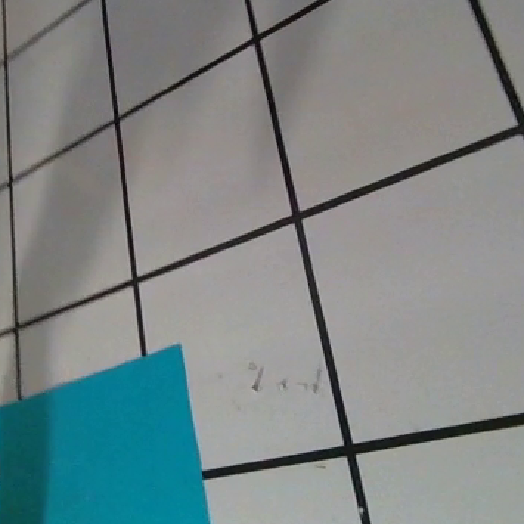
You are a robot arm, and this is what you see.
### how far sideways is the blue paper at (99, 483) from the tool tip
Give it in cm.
left 7.9 cm

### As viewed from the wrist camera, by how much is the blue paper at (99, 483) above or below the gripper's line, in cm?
down 17.7 cm

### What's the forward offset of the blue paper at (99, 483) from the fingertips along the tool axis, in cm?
roughly 13.7 cm

